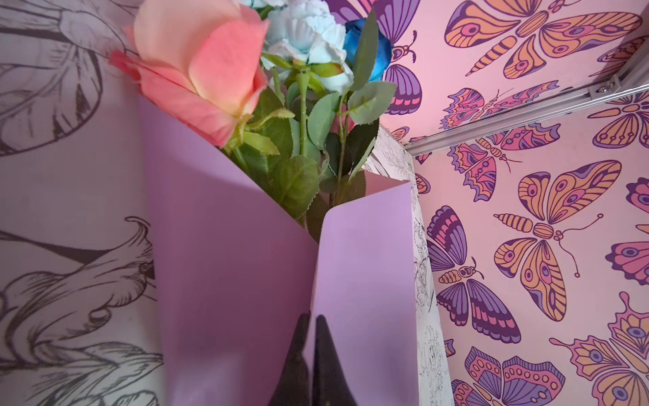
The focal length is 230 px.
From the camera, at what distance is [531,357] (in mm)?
514

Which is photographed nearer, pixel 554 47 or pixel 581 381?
pixel 554 47

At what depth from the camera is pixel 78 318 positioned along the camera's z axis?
0.089 metres

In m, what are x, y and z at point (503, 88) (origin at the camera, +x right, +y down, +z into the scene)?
(0.391, -0.208, 0.462)

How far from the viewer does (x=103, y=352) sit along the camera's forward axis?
93 millimetres

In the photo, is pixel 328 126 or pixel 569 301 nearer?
pixel 328 126

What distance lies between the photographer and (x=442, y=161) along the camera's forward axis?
651 millimetres

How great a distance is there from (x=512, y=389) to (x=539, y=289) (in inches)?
9.00

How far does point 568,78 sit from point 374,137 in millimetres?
558

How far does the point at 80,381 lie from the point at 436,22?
1.395ft

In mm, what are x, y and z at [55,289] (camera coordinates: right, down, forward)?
(-97, 32, 86)

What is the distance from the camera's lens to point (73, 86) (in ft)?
0.329

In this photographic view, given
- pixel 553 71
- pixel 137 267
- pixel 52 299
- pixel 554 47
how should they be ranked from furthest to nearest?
1. pixel 553 71
2. pixel 554 47
3. pixel 137 267
4. pixel 52 299

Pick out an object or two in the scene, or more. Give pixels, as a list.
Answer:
- lilac paper wrap (228, 263)

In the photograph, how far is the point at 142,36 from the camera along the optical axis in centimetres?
10.3

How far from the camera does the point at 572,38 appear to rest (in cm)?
35.2

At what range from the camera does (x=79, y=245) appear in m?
0.093

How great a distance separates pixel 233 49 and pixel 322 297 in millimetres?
117
